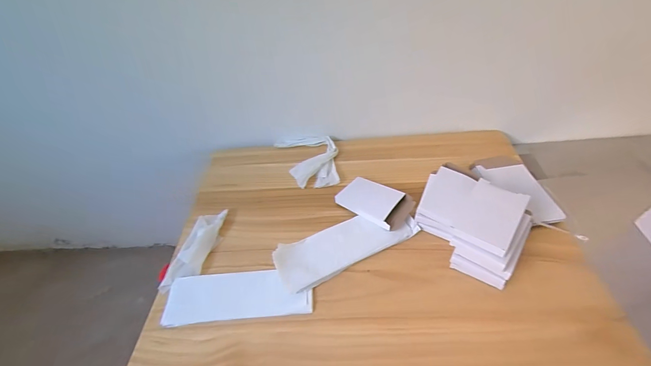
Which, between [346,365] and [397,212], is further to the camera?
[397,212]

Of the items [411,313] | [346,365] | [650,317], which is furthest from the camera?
[650,317]

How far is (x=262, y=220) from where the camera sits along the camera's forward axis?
651 mm

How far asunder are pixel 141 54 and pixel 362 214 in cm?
124.4

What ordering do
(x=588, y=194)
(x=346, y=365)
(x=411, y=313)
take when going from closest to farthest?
(x=346, y=365) < (x=411, y=313) < (x=588, y=194)

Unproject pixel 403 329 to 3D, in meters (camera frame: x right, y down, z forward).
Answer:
(0.127, 0.238, 0.482)

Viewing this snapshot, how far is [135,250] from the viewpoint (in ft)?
4.384

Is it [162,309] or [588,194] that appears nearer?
[162,309]

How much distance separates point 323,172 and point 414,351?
0.414 meters

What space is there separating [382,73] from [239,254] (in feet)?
1.895

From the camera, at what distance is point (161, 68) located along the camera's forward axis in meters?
1.327

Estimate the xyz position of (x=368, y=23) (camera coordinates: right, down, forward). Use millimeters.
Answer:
(106, -393, 733)

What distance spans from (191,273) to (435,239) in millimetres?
473

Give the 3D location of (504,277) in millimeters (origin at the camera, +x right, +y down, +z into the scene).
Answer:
(280, 147, 466)

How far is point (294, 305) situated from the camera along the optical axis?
19.96 inches

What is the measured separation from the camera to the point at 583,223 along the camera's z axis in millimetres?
692

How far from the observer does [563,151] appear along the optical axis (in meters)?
0.793

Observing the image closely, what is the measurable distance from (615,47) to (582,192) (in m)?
0.318

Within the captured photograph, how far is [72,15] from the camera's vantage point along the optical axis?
102.5 cm

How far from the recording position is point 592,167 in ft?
2.537

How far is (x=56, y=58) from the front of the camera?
996 mm

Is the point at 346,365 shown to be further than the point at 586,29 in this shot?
No

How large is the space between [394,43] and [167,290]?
0.753 meters
